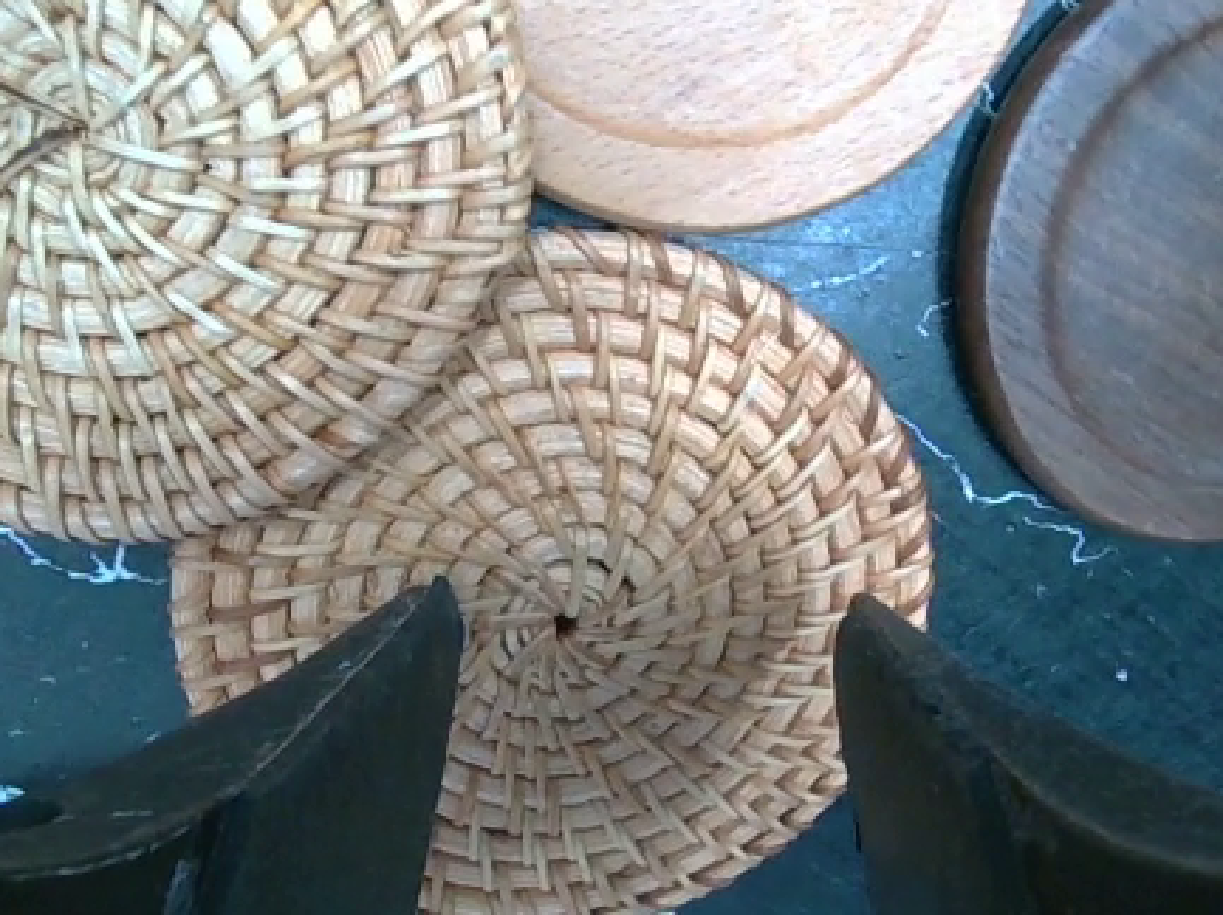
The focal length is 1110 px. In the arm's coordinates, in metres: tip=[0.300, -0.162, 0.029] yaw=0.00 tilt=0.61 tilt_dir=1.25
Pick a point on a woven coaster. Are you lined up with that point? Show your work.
Woven coaster: at (656, 481)
Where the gripper would land, going straight down: (627, 594)
Error right in the image ≈ 0.004 m
Error up in the image ≈ 0.016 m
Image right, in the arm's axes = (cos(yaw), sin(yaw)) = (cos(0.00), sin(0.00)) = (1.000, 0.000)
Image up, in the arm's axes = (-sin(yaw), cos(yaw)) = (0.000, 1.000)
Move = error right × image right + error up × image up = 0.004 × (1.000, 0.000) + 0.016 × (0.000, 1.000) = (0.004, 0.016) m
Target = tip + move = (0.300, -0.162) + (0.004, 0.016) = (0.304, -0.146) m
Distance to move = √(0.004² + 0.016²) = 0.016 m
Lined up (within 0.02 m)? 0.016 < 0.02, so yes
